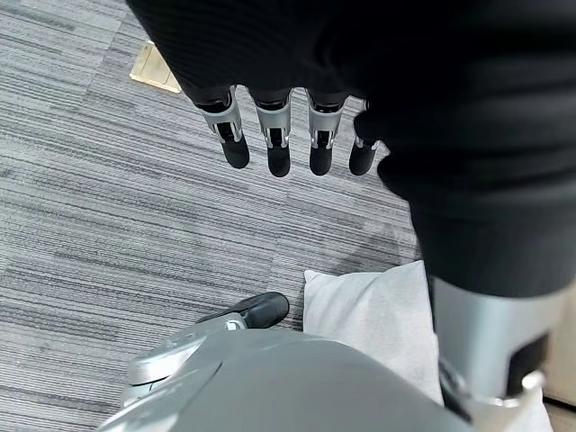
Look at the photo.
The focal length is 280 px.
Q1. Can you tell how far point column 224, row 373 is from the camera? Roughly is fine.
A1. 15 centimetres.

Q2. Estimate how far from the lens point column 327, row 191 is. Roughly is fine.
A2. 64 centimetres.

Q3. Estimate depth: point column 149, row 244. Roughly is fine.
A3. 55 centimetres.

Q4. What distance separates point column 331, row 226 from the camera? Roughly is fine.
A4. 63 centimetres.

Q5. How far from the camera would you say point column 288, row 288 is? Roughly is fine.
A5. 59 centimetres.

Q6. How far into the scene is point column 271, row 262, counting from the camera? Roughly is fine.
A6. 59 centimetres.

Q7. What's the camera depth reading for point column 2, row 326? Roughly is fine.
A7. 47 centimetres.

